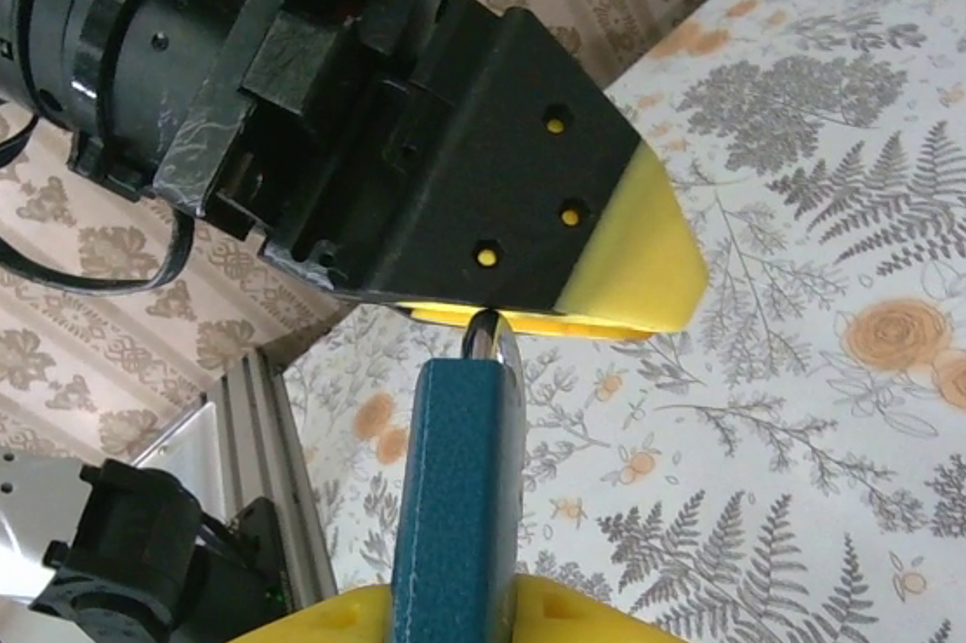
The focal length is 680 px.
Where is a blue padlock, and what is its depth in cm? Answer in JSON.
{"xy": [456, 515], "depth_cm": 7.6}
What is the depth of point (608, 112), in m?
0.120
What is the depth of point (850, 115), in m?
0.403
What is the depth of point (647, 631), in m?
0.074
